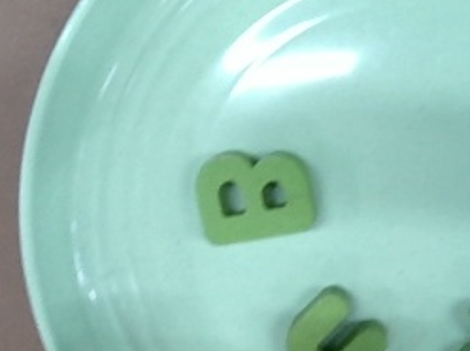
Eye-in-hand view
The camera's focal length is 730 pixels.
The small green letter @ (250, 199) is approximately 0.031 m in width.
